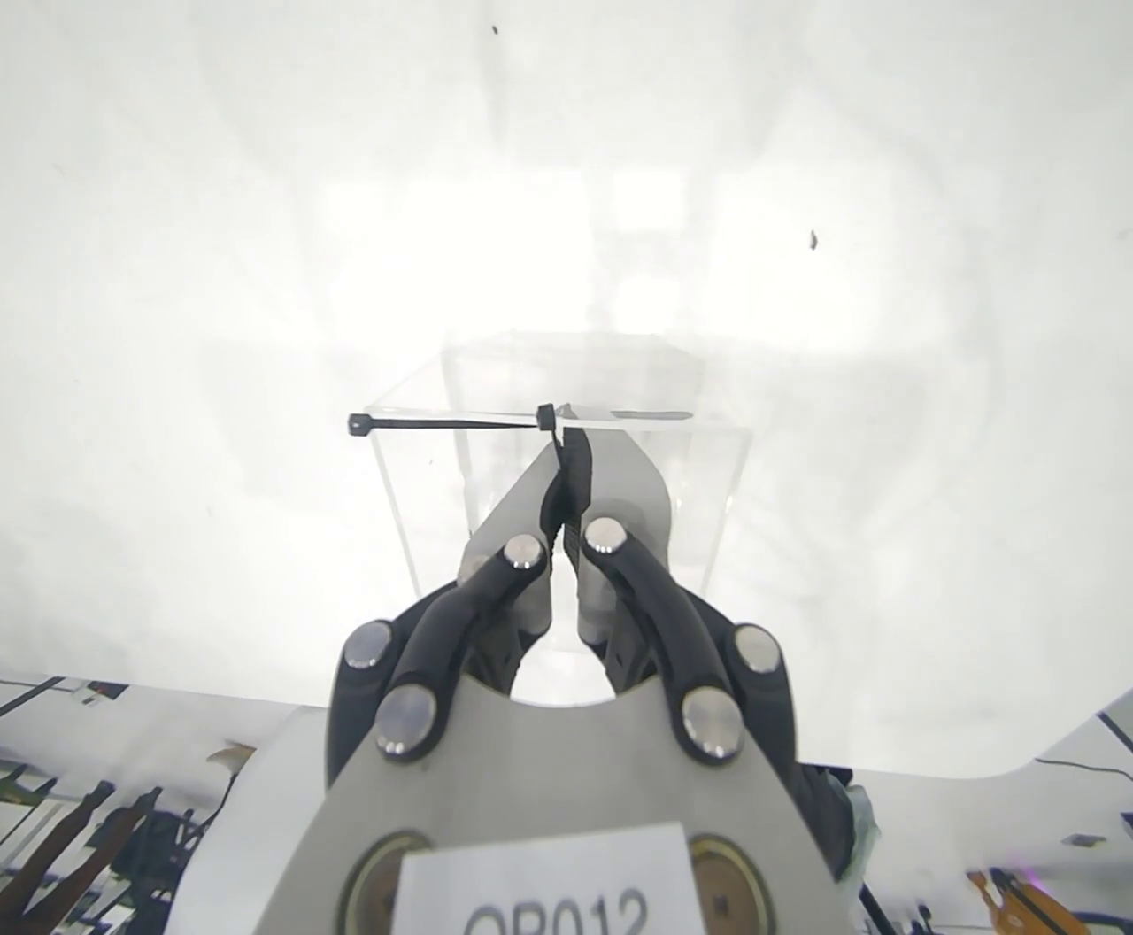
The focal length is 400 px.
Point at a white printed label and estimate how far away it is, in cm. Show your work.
Position in the image: (607, 881)
Edges: (400, 879), (692, 879)
Size in the image = 692 - 400 = 292 px
Actual size ≈ 3.4 cm
Distance from the camera = focal length × actual size / size in the image = 400 × 3.4 / 292 = 4.7 cm
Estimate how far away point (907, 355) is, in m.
0.120
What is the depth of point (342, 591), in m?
0.206
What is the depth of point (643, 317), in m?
0.122
